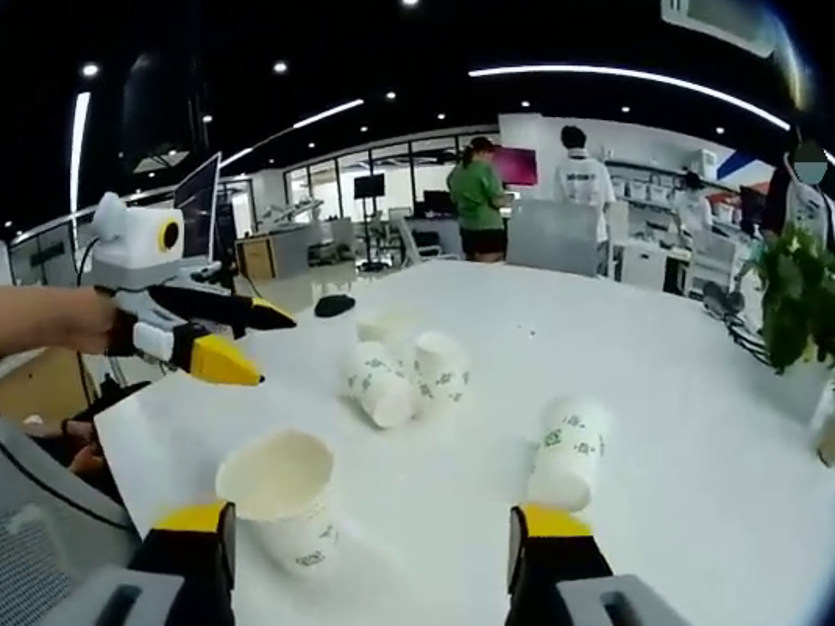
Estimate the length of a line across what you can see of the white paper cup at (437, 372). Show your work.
Actual size ≈ 5.8 cm
Endpoints: (414, 372), (469, 372)
Apparent size = 469 - 414 = 55 px
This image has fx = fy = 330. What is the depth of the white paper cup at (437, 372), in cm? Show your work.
Distance from the camera = focal length × actual size / apparent size = 330 × 5.8 / 55 = 34.8 cm
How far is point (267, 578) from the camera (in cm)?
19.3
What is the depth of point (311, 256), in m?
5.218
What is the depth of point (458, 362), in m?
0.328
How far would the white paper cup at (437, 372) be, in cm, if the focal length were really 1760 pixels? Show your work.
Distance from the camera = focal length × actual size / apparent size = 1760 × 5.8 / 55 = 185.6 cm
